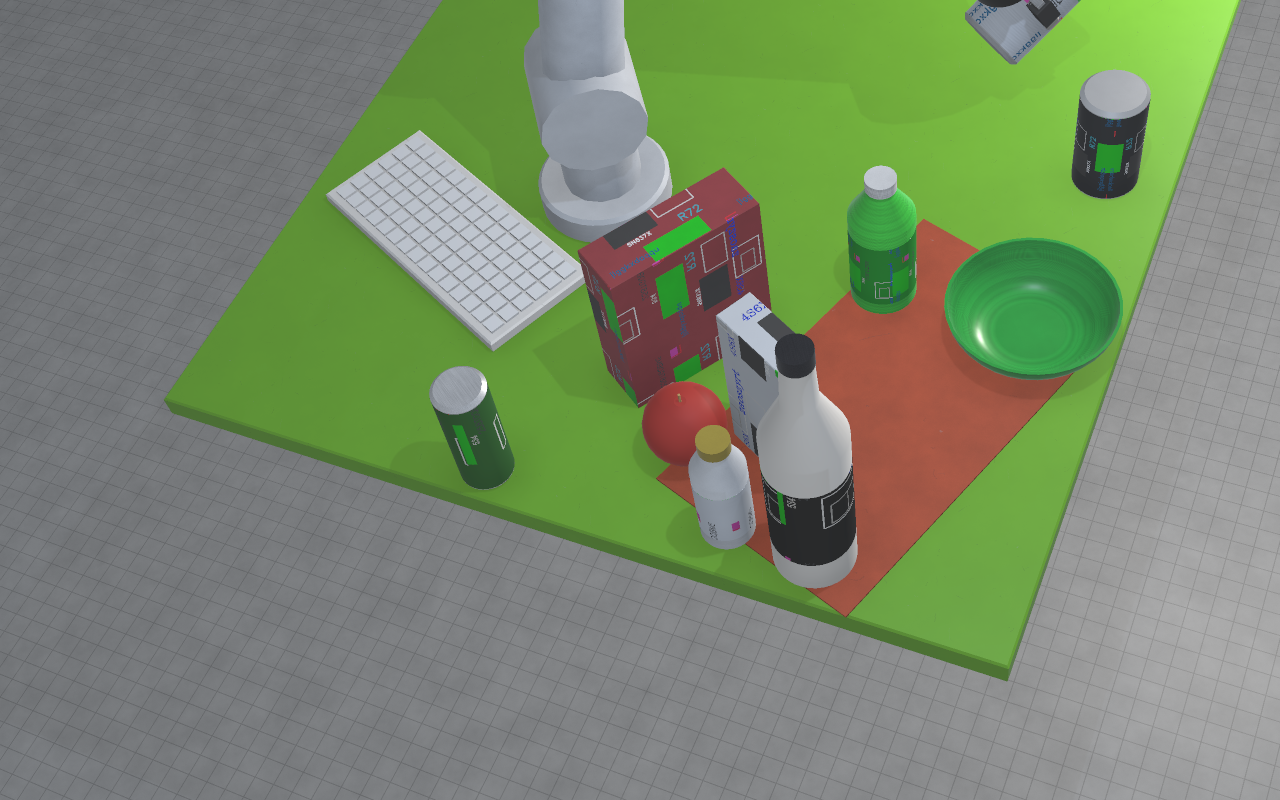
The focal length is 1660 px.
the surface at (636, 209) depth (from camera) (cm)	171
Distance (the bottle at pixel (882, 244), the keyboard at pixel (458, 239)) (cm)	46
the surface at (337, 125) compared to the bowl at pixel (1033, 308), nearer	bowl at pixel (1033, 308)
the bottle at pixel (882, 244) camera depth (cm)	155
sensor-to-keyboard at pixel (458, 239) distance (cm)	175
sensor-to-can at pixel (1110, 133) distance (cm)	160
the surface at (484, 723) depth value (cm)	247
